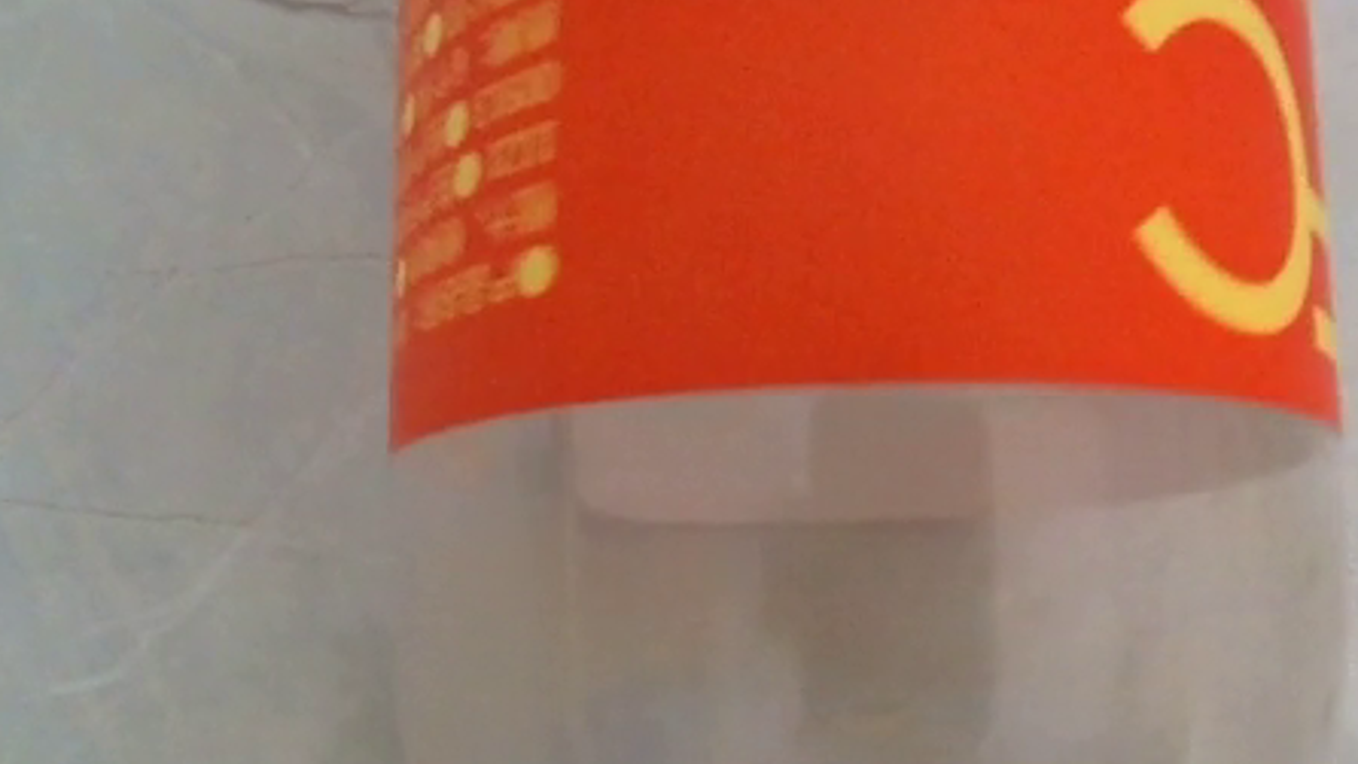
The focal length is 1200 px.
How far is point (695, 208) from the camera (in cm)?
6.2
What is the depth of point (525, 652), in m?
0.07
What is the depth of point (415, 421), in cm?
7.3
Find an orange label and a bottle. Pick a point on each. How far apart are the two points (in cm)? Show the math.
Orange label: pixel (817, 74), depth ≈ 6.2 cm
Bottle: pixel (872, 622), depth ≈ 6.3 cm
Gap across the image ≈ 2.9 cm
Depth gap = 6.3 - 6.2 = 0.1 cm
Total distance = sqrt(gap across the image^2 + depth gap^2) = sqrt(2.9^2 + 0.1^2) = 2.9 cm
